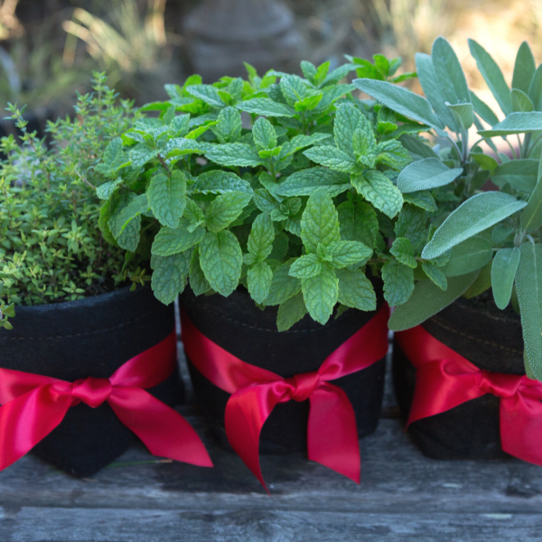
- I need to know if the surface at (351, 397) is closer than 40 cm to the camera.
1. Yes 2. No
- 2. No
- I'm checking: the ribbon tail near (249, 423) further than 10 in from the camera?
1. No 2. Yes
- 2. Yes
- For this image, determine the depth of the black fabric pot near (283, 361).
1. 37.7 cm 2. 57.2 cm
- 2. 57.2 cm
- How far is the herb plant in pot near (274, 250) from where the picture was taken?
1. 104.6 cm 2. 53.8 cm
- 2. 53.8 cm
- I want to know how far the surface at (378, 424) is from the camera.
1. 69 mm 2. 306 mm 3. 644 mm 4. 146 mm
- 3. 644 mm
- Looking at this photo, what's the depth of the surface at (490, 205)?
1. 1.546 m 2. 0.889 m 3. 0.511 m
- 3. 0.511 m
